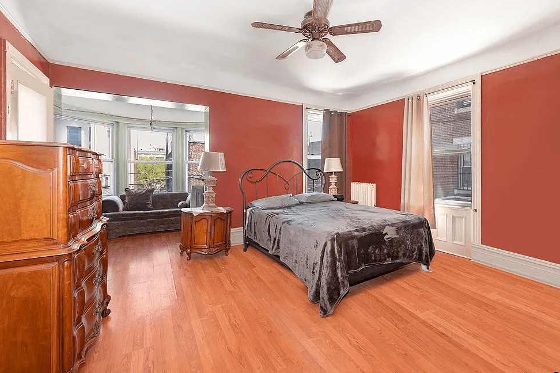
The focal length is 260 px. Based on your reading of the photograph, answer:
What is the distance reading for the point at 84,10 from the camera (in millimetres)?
2574

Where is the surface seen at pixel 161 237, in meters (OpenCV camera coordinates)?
(-2.10, 0.89, 4.99)

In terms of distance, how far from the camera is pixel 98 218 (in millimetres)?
2176

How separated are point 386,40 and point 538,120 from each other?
1926mm

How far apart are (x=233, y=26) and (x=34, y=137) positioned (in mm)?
2314

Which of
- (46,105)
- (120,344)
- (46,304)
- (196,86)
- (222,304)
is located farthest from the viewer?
(196,86)

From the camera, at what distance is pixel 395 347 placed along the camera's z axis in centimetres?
176

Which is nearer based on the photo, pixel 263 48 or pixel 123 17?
pixel 123 17

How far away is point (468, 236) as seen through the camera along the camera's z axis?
11.1 feet

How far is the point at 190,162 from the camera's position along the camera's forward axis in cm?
682

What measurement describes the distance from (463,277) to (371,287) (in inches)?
44.1

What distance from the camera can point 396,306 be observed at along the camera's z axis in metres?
2.26

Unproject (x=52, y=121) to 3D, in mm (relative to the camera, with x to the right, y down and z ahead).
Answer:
(-2637, -781, 3310)

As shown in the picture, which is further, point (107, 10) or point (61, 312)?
point (107, 10)

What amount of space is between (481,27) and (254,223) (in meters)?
3.55

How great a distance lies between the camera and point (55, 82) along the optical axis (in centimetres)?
344

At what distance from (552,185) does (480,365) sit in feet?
7.35

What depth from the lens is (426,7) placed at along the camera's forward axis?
2195 millimetres

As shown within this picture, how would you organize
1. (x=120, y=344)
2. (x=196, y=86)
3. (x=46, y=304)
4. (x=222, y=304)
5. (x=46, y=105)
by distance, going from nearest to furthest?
1. (x=46, y=304)
2. (x=120, y=344)
3. (x=222, y=304)
4. (x=46, y=105)
5. (x=196, y=86)

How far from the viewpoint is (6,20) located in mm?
2410

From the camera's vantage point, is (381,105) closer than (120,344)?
No

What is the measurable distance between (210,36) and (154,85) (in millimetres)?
1398

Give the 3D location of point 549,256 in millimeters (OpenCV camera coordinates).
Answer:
(2915, 753, 2535)
